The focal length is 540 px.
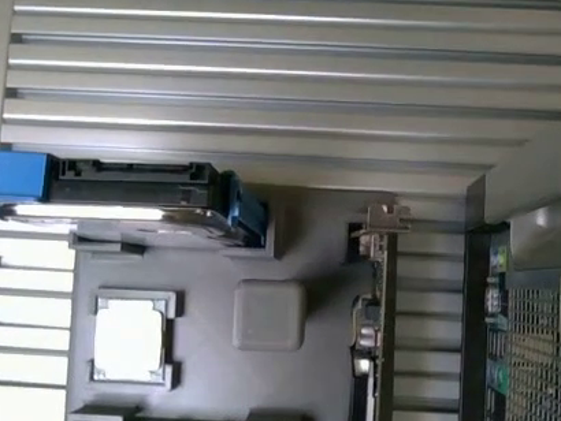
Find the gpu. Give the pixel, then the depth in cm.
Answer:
(361,377), 27.1 cm

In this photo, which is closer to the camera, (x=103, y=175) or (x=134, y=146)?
(x=103, y=175)

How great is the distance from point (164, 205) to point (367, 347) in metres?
0.13

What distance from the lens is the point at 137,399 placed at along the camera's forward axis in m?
0.35

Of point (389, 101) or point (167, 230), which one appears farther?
point (389, 101)

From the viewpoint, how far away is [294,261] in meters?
0.36

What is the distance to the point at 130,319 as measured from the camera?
1.146ft

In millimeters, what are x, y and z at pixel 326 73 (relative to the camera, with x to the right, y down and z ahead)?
(33, -96, 384)

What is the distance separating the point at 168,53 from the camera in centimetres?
39.8

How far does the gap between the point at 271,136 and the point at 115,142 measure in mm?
111

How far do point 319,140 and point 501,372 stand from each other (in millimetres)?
192

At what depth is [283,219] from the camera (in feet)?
1.20

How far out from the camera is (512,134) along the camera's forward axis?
1.194 ft

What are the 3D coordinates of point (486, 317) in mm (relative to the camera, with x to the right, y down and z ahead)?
(129, 67, 325)

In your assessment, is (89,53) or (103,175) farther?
(89,53)

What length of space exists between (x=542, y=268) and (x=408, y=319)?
0.12 m

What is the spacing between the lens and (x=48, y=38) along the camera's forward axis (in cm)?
41.5

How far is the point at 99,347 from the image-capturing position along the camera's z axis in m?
0.35
